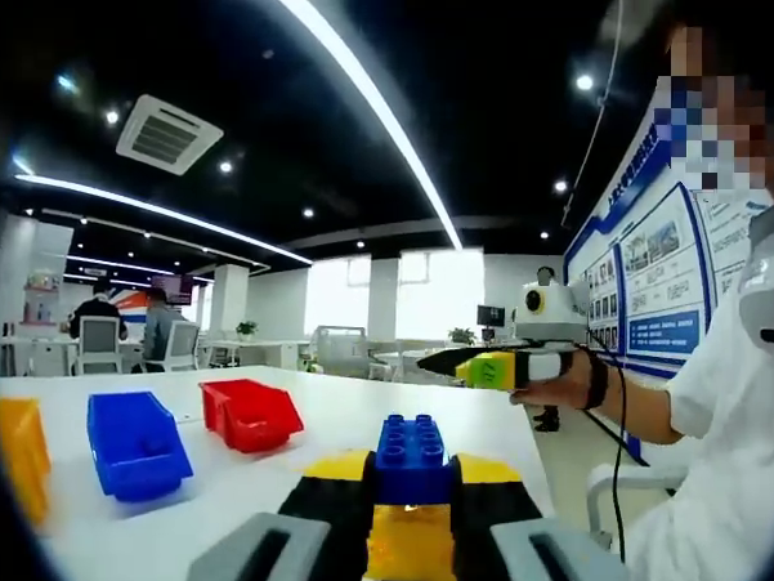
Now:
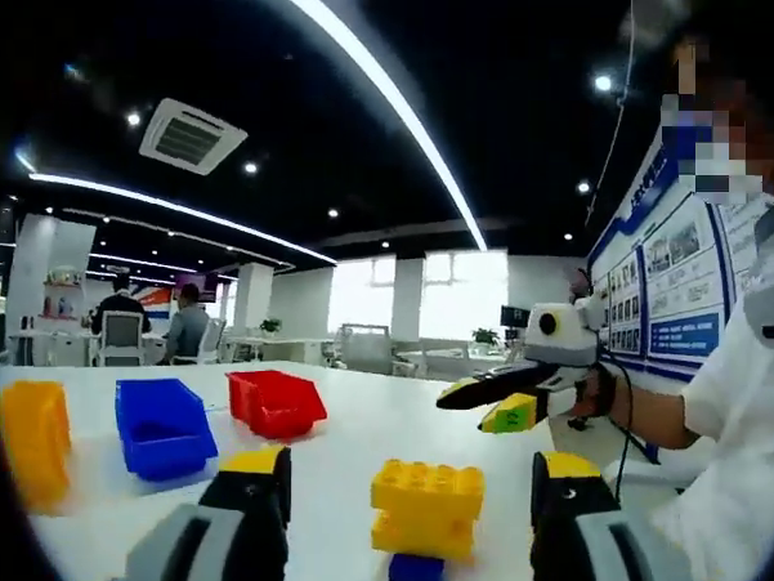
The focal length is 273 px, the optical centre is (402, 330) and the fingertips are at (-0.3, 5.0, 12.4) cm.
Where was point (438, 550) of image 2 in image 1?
[423, 575]
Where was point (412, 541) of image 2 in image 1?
[397, 564]
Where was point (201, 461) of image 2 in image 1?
[176, 482]
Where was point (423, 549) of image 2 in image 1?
[408, 574]
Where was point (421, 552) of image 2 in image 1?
[407, 578]
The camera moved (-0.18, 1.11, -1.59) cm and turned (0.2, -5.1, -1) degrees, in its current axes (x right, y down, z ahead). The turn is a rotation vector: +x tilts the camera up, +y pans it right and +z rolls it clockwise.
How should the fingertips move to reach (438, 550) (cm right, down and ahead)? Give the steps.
Match in image 1: (423, 575)
Lens distortion: too large to triangulate
Depth ≈ 13.2 cm
Right of the camera ≈ 2.3 cm
Down from the camera ≈ 14.2 cm
Offset = (right, down, depth) - fingertips = (2.3, 14.2, 13.2) - (-0.3, 5.0, 12.4) = (2.6, 9.2, 0.8) cm
Between the fingers? no
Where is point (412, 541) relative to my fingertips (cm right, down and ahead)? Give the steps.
Match in image 1: (397, 564)
Lens distortion: too large to triangulate
Depth ≈ 13.4 cm
Right of the camera ≈ 0.6 cm
Down from the camera ≈ 13.4 cm
Offset = (right, down, depth) - fingertips = (0.6, 13.4, 13.4) - (-0.3, 5.0, 12.4) = (0.9, 8.4, 1.0) cm
Between the fingers? no
